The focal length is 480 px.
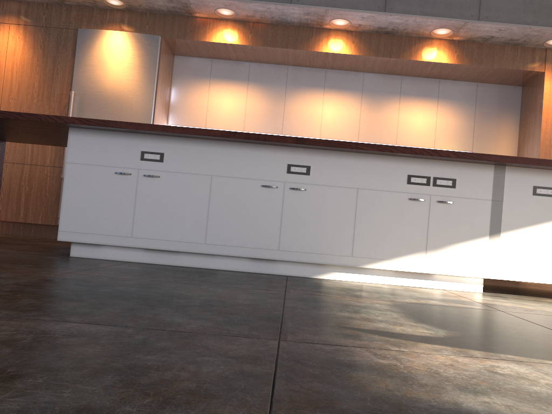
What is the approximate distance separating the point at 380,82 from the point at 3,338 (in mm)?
5657

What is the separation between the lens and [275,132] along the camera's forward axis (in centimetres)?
606

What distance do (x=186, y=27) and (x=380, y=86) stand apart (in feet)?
8.11

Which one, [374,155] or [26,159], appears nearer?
[374,155]

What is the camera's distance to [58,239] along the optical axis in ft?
11.0

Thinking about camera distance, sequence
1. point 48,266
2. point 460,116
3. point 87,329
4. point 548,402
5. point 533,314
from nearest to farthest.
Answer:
1. point 548,402
2. point 87,329
3. point 533,314
4. point 48,266
5. point 460,116

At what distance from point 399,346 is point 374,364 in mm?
255

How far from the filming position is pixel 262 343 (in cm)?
127

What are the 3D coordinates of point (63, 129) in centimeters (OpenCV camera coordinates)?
(-170, -64, 349)

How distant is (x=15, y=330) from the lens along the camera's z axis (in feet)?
3.86

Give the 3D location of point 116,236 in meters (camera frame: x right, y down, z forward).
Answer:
(-1.26, 0.13, 3.35)

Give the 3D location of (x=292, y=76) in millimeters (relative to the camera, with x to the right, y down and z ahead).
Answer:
(-51, -1792, 6081)

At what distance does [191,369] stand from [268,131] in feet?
17.3

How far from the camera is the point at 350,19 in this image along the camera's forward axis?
5273 millimetres

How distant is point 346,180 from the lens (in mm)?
3368

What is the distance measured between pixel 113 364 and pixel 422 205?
2735mm

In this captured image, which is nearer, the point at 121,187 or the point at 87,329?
the point at 87,329

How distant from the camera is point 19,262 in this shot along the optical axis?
2.72 meters

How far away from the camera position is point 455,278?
11.2 feet

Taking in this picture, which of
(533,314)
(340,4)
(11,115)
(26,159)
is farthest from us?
(26,159)

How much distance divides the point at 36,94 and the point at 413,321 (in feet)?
17.5

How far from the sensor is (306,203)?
3361mm

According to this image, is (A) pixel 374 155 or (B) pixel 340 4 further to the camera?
(B) pixel 340 4
